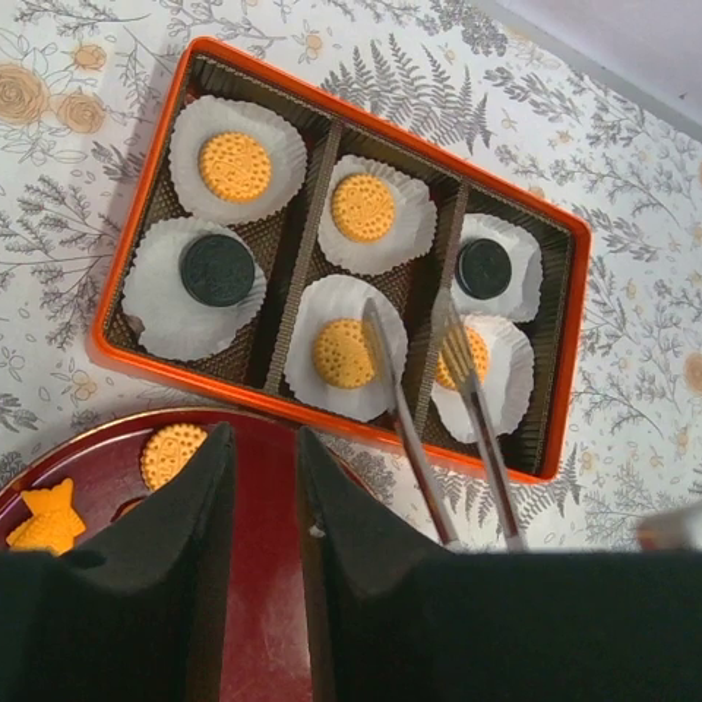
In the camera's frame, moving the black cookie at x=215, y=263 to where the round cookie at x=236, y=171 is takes 0.012m to the right, 0.063m up and 0.018m forward.
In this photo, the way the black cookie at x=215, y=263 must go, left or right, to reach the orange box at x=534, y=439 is right.
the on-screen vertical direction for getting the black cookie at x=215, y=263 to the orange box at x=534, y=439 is down
